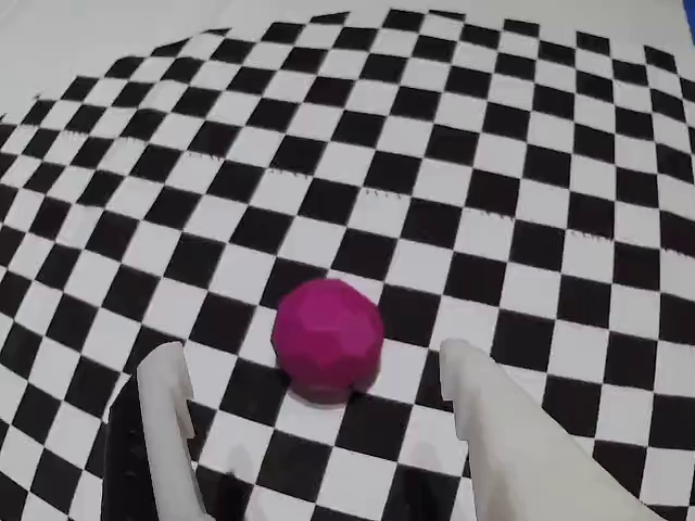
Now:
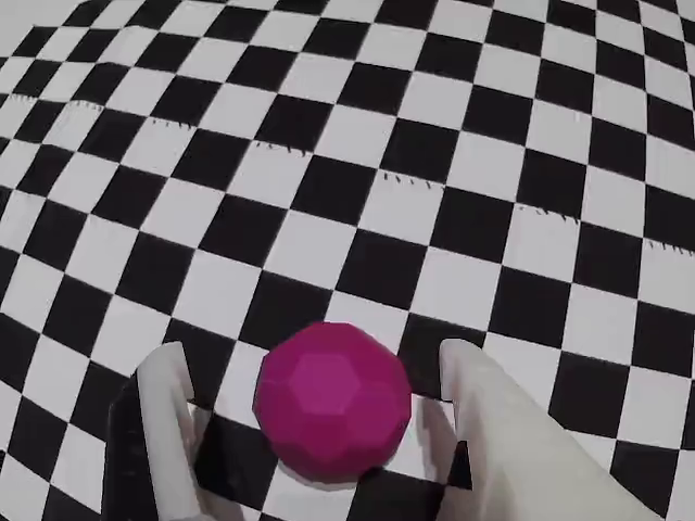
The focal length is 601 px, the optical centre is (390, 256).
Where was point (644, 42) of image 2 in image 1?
[576, 84]
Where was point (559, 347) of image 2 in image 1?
[497, 306]
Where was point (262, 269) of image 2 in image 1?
[276, 256]
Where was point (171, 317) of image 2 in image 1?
[208, 291]
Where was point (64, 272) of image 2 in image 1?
[121, 262]
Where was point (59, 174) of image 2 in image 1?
[113, 192]
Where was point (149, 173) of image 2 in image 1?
[187, 191]
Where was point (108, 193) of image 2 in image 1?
[155, 205]
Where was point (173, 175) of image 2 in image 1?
[207, 192]
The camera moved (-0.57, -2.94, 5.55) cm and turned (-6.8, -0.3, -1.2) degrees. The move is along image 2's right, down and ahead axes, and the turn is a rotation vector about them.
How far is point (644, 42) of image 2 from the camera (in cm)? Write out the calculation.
In image 1: (576, 84)
Lens distortion: too large to triangulate
Depth ≈ 19.8 cm
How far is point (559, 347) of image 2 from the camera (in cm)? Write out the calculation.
In image 1: (497, 306)
Lens distortion: too large to triangulate
Depth ≈ 14.6 cm
